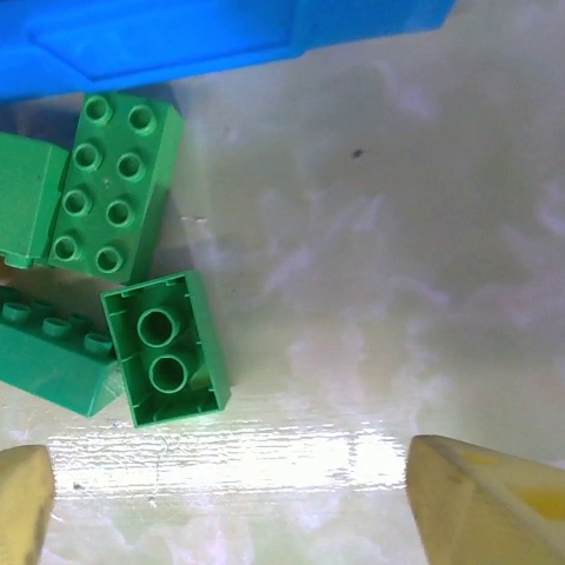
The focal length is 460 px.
(1) Measured from the camera's view, what's the offset of the green brick at column 127, row 140 from the green lego at column 161, row 326 in left/right, up/down and forward/back? Measure in inches. Count right and up and forward as positive.
Solution: [-0.4, 2.5, -0.3]
(2) Is the green brick at column 127, row 140 thinner than 0.64 inches in width?
Solution: No
